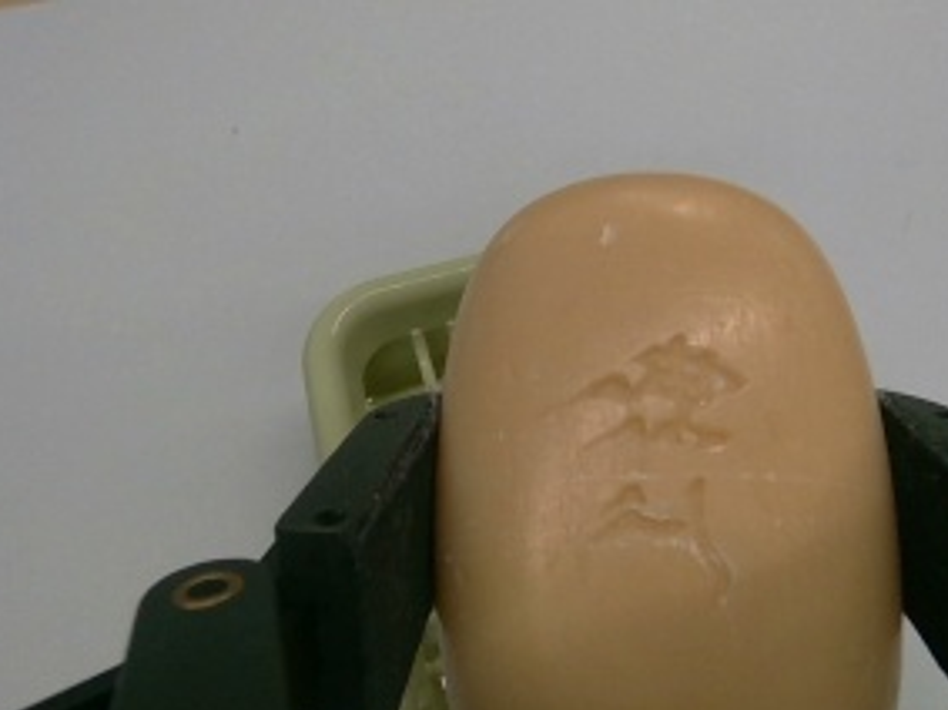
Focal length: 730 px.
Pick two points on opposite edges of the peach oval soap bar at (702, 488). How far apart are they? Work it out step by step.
Actual size ≈ 5.0 cm
Edges: (440, 488), (889, 488)
Size in the image = 889 − 440 = 449 px
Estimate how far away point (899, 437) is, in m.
0.09
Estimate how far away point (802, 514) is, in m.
0.07
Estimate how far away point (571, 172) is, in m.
0.23
